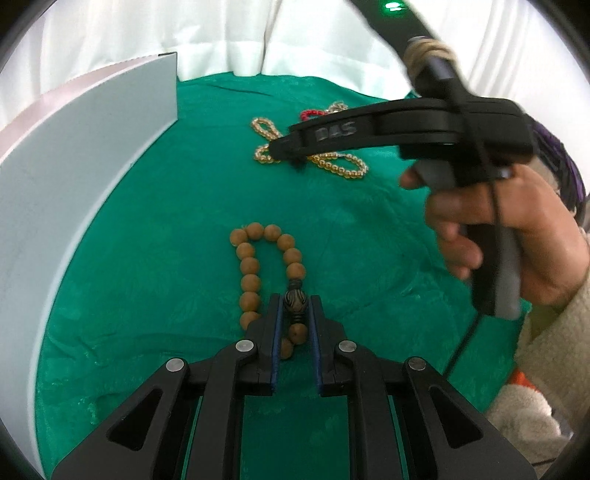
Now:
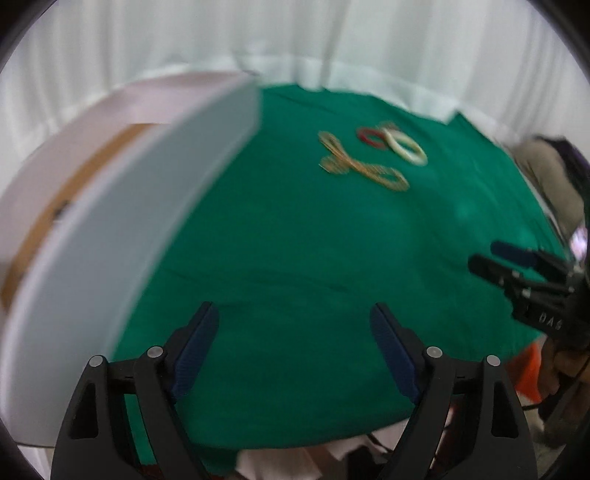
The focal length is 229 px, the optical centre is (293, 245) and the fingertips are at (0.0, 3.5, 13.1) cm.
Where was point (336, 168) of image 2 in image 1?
[274, 158]
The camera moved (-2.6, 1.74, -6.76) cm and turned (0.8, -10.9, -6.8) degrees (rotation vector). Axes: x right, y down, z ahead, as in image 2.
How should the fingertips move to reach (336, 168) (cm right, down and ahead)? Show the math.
In image 1: (274, 158)
Lens distortion: small
Corrected for the turn = (274, 158) rotated by (-0.8, 10.9, 6.8) degrees = (328, 162)
Shift in x = 328 - 336 = -8 px, too small to triangulate
Estimated depth ~ 28.4 cm
Right of the camera ~ 5.8 cm
Down from the camera ~ -10.0 cm
From the fingertips = (right, down, depth) - fingertips = (5.8, -10.0, 28.4) - (0.0, 3.5, 13.1) = (5.8, -13.5, 15.3) cm
Would closing now pinch that exact spot? no
